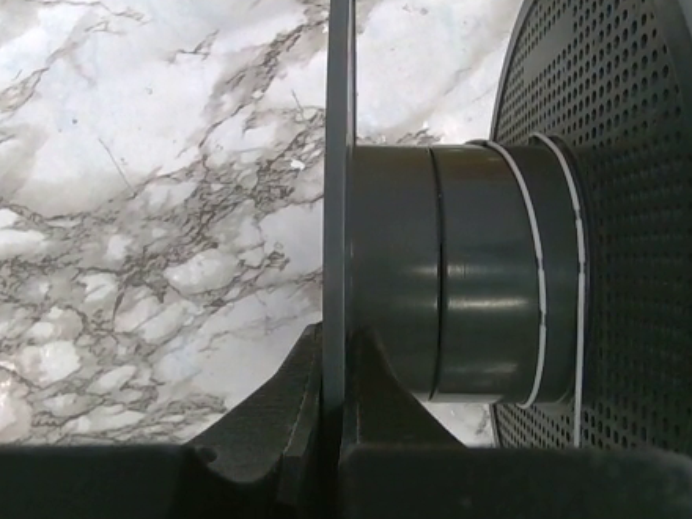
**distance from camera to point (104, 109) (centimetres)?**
35.1 cm

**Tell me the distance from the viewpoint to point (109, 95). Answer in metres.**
0.352 m

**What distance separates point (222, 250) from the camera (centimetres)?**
36.0 cm

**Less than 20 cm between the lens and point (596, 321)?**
yes

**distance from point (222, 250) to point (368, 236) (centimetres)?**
22.0 cm

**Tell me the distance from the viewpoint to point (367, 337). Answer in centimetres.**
13.3 cm

